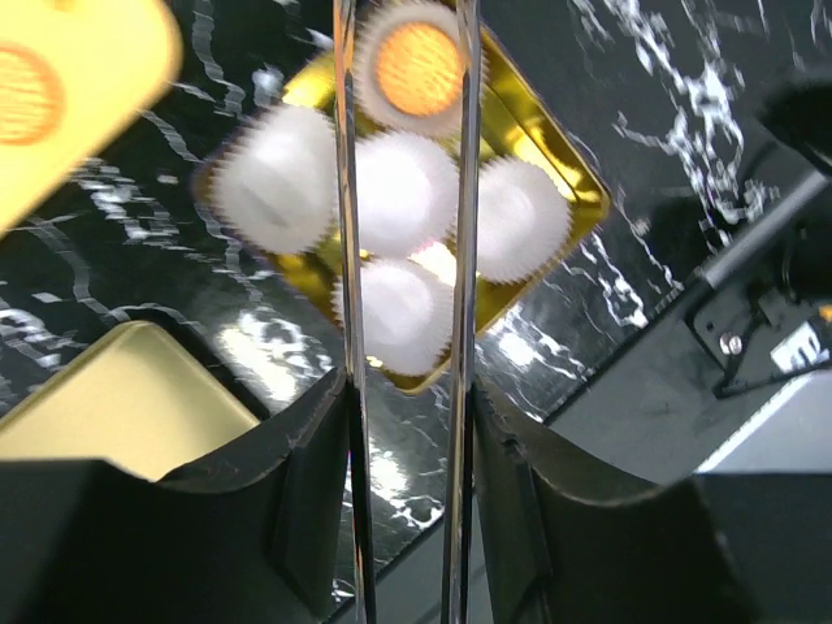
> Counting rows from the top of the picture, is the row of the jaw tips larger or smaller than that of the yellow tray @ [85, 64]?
The row number is larger for the jaw tips.
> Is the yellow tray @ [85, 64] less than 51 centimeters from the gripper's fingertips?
Yes.
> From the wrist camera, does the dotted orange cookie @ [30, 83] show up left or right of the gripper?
Left, I think.
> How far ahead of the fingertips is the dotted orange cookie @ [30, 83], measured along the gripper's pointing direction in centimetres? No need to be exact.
18 centimeters from the fingertips.
